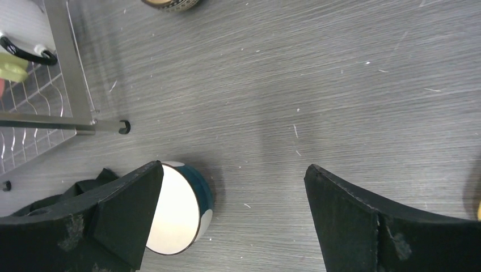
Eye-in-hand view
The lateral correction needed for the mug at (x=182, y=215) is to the left.
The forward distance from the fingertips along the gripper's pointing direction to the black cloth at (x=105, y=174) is 0.134 meters.
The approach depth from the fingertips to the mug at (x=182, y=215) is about 0.031 meters.
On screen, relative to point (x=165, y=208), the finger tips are higher.
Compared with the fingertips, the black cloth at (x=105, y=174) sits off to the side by 0.216 meters left.
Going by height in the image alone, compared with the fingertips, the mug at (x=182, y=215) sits lower.
